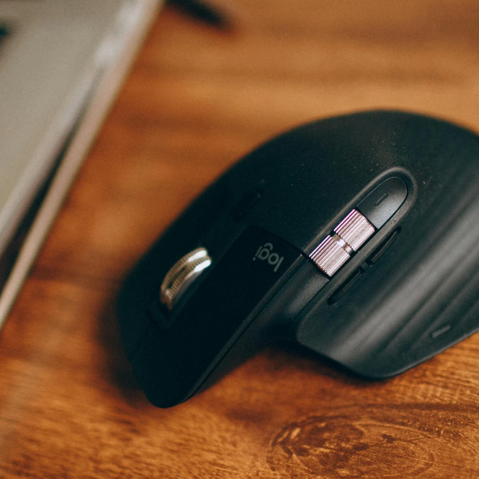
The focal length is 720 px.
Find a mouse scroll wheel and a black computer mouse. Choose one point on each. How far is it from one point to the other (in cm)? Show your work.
Mouse scroll wheel: pixel (342, 242), depth ≈ 19.7 cm
Black computer mouse: pixel (328, 256), depth ≈ 19.5 cm
Offset across the image ≈ 0.5 cm
Depth offset = 19.7 − 19.5 = 0.2 cm
Total distance = √(offset across the image² + depth offset²) = √(0.5² + 0.2²) = 0.5 cm
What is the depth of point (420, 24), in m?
0.315
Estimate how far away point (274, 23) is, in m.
0.336
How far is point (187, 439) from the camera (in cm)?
21.5
